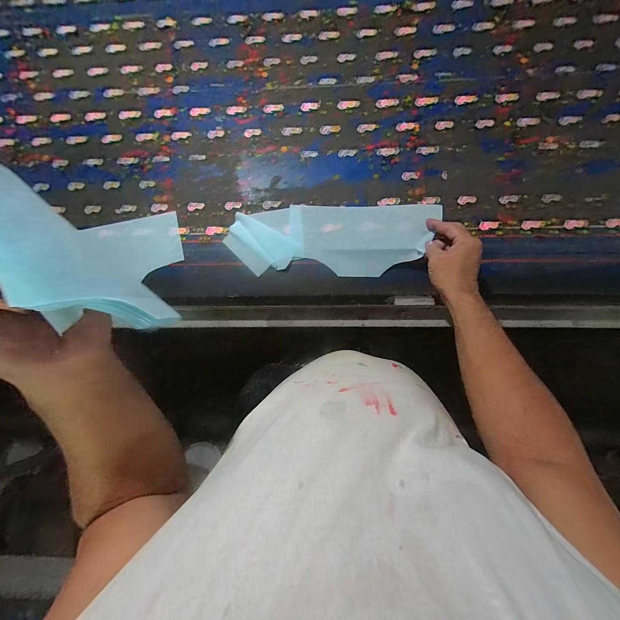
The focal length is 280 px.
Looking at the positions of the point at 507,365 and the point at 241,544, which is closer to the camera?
the point at 241,544

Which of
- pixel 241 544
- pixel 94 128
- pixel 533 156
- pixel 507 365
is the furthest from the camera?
pixel 94 128

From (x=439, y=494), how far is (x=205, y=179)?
627 mm

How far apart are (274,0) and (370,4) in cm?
20.3

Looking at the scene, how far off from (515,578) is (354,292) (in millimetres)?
431

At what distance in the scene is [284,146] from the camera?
1.854 feet

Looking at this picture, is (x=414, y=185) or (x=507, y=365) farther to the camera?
(x=414, y=185)

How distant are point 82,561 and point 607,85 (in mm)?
1052

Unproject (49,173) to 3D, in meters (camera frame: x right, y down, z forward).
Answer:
(-0.556, -0.291, 0.593)

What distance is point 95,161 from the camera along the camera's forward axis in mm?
591

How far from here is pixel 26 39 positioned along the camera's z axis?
62.5 centimetres

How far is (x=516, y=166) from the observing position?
537 mm

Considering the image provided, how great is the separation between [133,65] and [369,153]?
21.57 inches

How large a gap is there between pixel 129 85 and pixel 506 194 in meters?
0.814

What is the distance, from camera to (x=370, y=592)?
0.546ft

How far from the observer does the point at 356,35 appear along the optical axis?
1.877ft

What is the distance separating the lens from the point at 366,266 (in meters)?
0.540

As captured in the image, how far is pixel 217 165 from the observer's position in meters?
0.572

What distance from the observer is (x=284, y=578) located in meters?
0.173

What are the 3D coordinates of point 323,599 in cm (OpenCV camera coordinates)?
(0.8, 17.0, 16.4)

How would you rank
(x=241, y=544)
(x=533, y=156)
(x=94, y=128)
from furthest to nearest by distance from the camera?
(x=94, y=128) → (x=533, y=156) → (x=241, y=544)

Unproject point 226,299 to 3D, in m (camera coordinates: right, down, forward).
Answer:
(-0.166, -0.021, 0.553)
